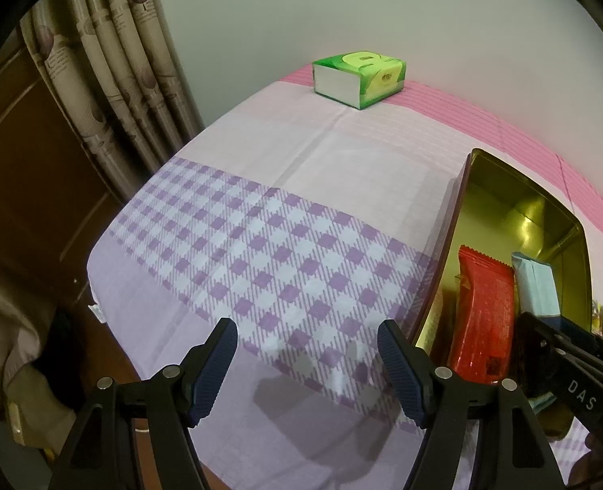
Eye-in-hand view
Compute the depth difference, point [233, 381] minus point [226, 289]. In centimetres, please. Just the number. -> -3.6
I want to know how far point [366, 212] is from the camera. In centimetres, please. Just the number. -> 21.8
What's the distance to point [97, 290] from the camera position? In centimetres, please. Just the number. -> 20.4
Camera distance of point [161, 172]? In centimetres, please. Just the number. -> 28.3
